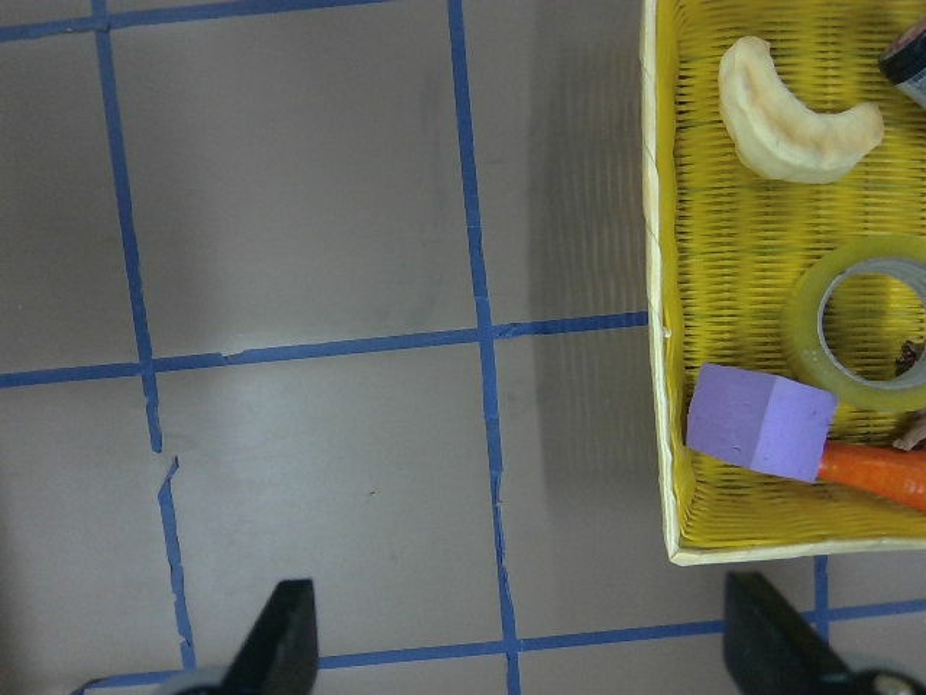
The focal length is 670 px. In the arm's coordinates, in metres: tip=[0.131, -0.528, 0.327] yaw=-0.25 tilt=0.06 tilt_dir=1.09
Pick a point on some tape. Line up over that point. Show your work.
Tape: pixel (899, 257)
Going straight down, the gripper lands at: (480, 408)
Error right in the image ≈ 0.261 m
Error up in the image ≈ 0.098 m
Image right, in the arm's axes = (cos(yaw), sin(yaw)) = (cos(-0.25), sin(-0.25)) = (0.969, -0.247)
Image up, in the arm's axes = (-sin(yaw), cos(yaw)) = (0.247, 0.969)
Move = error right * image right + error up * image up = 0.261 * (0.969, -0.247) + 0.098 * (0.247, 0.969) = (0.277, 0.030) m
Goal = tip + move = (0.131, -0.528) + (0.277, 0.030) = (0.408, -0.498) m
Distance to move = sqrt(0.277^2 + 0.030^2) = 0.279 m
Lined up before moving (within 0.02 m)? 0.279 >= 0.02, so no
